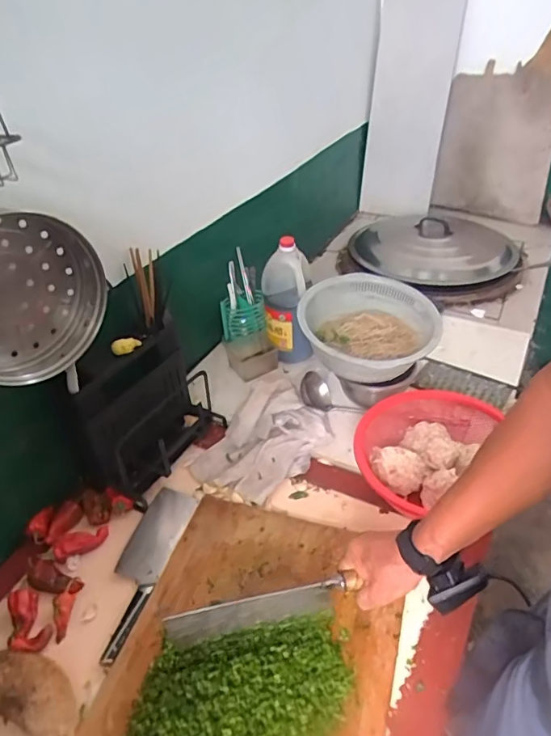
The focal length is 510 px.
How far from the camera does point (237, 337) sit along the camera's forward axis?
1260 mm

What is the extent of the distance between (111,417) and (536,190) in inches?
69.67

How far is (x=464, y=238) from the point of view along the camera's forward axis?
165.2cm

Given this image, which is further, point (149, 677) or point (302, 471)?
point (302, 471)

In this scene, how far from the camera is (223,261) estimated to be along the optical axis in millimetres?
1301

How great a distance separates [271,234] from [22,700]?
118.5cm

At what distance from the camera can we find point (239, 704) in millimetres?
618

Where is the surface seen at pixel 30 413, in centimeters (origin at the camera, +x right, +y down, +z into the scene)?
(-37.9, 7.1, 78.5)

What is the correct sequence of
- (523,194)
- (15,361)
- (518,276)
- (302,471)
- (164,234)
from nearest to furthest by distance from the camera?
(15,361) → (302,471) → (164,234) → (518,276) → (523,194)

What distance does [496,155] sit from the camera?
189.8cm

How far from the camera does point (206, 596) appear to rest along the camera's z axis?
768 millimetres

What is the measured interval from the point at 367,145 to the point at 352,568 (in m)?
1.727

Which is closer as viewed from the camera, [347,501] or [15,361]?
[15,361]

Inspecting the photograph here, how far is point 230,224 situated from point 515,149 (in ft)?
4.062

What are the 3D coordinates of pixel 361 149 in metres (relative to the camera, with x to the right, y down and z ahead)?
(0.324, -0.824, 1.913)

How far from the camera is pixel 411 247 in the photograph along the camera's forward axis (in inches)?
65.16

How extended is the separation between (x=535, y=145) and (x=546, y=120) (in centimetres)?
8.7

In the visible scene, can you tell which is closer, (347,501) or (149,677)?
(149,677)

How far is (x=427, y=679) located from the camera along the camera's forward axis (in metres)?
0.690

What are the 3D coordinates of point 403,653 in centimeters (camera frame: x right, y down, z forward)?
(17.9, 39.9, 70.8)

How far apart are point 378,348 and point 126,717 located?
76.1cm

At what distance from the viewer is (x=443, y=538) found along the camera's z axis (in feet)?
1.836

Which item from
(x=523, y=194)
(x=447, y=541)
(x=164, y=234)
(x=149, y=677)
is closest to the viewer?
(x=447, y=541)
